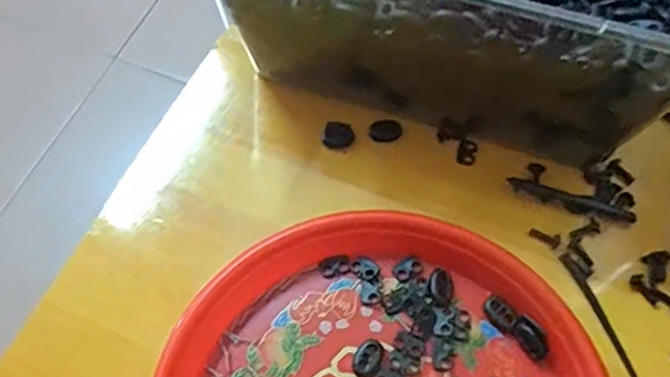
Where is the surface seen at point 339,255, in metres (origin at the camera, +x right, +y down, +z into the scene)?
(0.003, 0.041, 0.369)

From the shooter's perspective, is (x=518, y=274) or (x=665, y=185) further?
(x=665, y=185)

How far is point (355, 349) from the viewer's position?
0.35 metres

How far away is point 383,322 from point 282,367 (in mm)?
63

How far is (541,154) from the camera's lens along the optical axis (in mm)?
401

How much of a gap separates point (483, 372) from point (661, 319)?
109 mm

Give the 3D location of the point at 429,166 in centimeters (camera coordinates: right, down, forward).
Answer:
(6.4, -1.5, 40.7)

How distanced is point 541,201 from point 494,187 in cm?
3.1

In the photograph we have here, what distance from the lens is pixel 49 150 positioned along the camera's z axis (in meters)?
1.01

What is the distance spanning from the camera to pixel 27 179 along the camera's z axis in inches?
39.07

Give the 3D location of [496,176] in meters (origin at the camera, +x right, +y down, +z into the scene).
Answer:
(0.106, -0.008, 0.397)

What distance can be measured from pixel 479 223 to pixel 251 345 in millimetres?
160

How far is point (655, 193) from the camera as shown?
387 mm

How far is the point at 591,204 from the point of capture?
384mm

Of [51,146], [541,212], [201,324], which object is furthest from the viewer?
[51,146]

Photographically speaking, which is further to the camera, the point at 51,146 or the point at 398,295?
the point at 51,146

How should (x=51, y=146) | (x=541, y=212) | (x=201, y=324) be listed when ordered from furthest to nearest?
(x=51, y=146) > (x=541, y=212) > (x=201, y=324)

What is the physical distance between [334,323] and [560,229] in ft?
0.50

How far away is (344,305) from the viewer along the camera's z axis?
358 millimetres

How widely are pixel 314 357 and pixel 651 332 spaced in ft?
0.64

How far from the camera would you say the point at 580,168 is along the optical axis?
0.40 metres

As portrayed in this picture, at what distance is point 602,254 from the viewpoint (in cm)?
37.0
